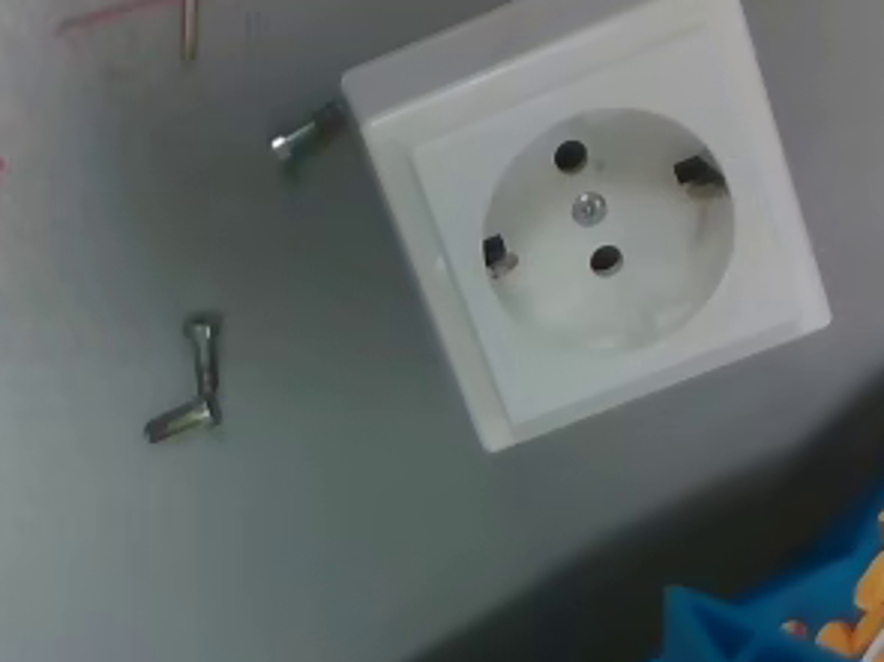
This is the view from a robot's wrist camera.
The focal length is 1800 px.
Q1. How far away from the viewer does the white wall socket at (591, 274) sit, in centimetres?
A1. 31.3 centimetres

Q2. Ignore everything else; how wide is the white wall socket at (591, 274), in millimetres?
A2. 61 millimetres

